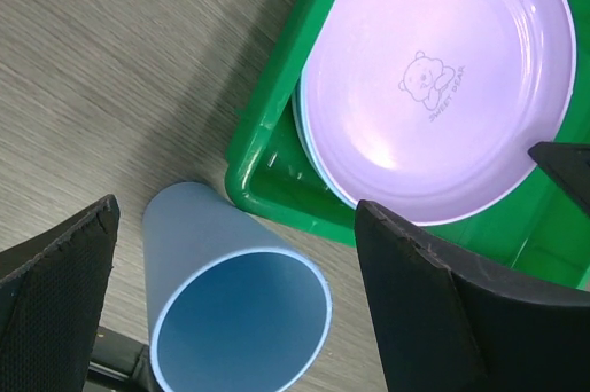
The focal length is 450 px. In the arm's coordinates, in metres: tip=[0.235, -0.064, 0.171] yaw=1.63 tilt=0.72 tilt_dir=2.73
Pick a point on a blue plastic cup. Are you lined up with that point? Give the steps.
Blue plastic cup: at (241, 305)
Where the gripper would land, going straight down: (153, 125)
Offset right in the image ≈ 0.032 m
Offset up in the image ≈ -0.096 m
Image right, in the arm's axes = (cos(yaw), sin(yaw)) = (cos(1.63), sin(1.63)) = (-0.059, 0.998)
Image up, in the arm's axes = (-sin(yaw), cos(yaw)) = (-0.998, -0.059)
Move = offset right × image right + offset up × image up = 0.032 × (-0.059, 0.998) + (-0.096) × (-0.998, -0.059) = (0.094, 0.038) m
Target = tip + move = (0.235, -0.064) + (0.094, 0.038) = (0.329, -0.026) m
Distance to move = √(0.094² + 0.038²) = 0.101 m
Lined up (within 0.02 m)? 0.101 ≥ 0.02, so no
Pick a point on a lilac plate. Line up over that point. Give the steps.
Lilac plate: at (437, 73)
Where the gripper would land, going straight down: (153, 125)
Offset right in the image ≈ 0.196 m
Offset up in the image ≈ 0.030 m
Image right, in the arm's axes = (cos(yaw), sin(yaw)) = (cos(1.63), sin(1.63)) = (-0.059, 0.998)
Image up, in the arm's axes = (-sin(yaw), cos(yaw)) = (-0.998, -0.059)
Move = offset right × image right + offset up × image up = 0.196 × (-0.059, 0.998) + 0.030 × (-0.998, -0.059) = (-0.042, 0.194) m
Target = tip + move = (0.235, -0.064) + (-0.042, 0.194) = (0.193, 0.130) m
Distance to move = √((-0.042)² + 0.194²) = 0.198 m
Lined up before the move (within 0.02 m)? 0.198 ≥ 0.02, so no
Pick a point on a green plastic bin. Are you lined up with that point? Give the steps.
Green plastic bin: at (534, 232)
Where the gripper would land, going straight down: (153, 125)
Offset right in the image ≈ 0.373 m
Offset up in the image ≈ -0.134 m
Image right, in the arm's axes = (cos(yaw), sin(yaw)) = (cos(1.63), sin(1.63)) = (-0.059, 0.998)
Image up, in the arm's axes = (-sin(yaw), cos(yaw)) = (-0.998, -0.059)
Move = offset right × image right + offset up × image up = 0.373 × (-0.059, 0.998) + (-0.134) × (-0.998, -0.059) = (0.112, 0.380) m
Target = tip + move = (0.235, -0.064) + (0.112, 0.380) = (0.347, 0.316) m
Distance to move = √(0.112² + 0.380²) = 0.396 m
Lined up (within 0.02 m)? 0.396 ≥ 0.02, so no
